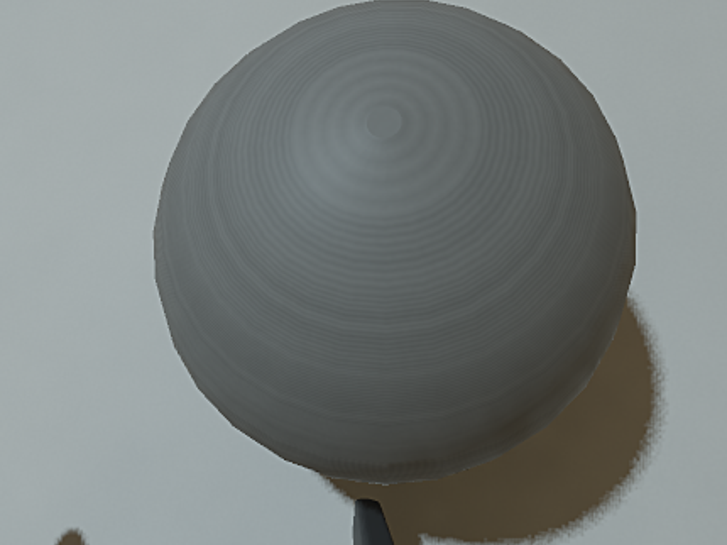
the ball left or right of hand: right
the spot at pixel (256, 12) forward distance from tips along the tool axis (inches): 3.7
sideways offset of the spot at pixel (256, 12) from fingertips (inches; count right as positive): 0.5
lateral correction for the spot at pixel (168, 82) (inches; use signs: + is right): -0.3
